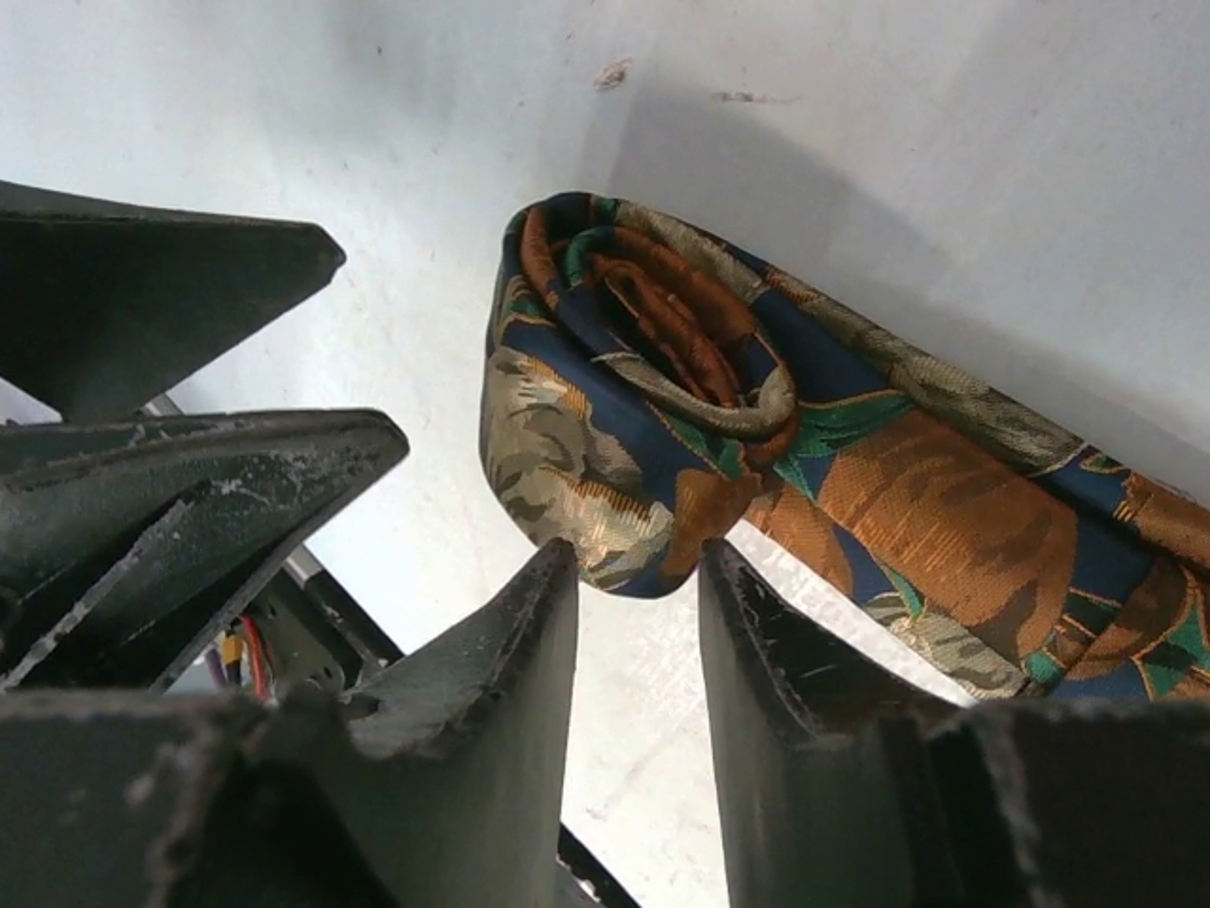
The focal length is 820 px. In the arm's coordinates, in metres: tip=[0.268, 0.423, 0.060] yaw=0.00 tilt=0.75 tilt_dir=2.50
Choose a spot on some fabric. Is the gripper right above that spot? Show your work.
Fabric: at (700, 401)
Spot straight below the gripper: (647, 542)
Offset right in the picture ≈ 0.004 m
Offset up in the picture ≈ 0.026 m
Picture right, in the arm's axes = (cos(yaw), sin(yaw)) = (cos(0.00), sin(0.00)) = (1.000, 0.000)
Picture up, in the arm's axes = (-sin(yaw), cos(yaw)) = (0.000, 1.000)
Move = offset right · picture right + offset up · picture up = 0.004 · (1.000, 0.000) + 0.026 · (0.000, 1.000) = (0.004, 0.026) m
New position = tip + move = (0.268, 0.423) + (0.004, 0.026) = (0.272, 0.449) m
Length of the move = √(0.004² + 0.026²) = 0.026 m
Lined up (within 0.02 m)? 0.026 ≥ 0.02, so no
